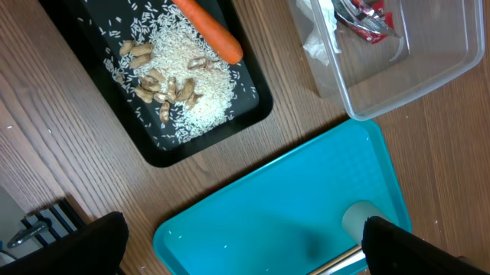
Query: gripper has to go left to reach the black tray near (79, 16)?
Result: Yes.
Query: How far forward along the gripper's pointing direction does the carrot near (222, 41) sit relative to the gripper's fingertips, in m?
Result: About 0.260 meters.
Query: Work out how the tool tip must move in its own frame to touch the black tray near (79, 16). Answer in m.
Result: 0.200 meters left, 0.074 meters up, 0.258 meters forward.
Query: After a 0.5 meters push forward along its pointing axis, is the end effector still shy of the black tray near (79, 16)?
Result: No.
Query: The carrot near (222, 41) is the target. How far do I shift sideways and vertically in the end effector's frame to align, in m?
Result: 0.029 meters left, 0.044 meters up.
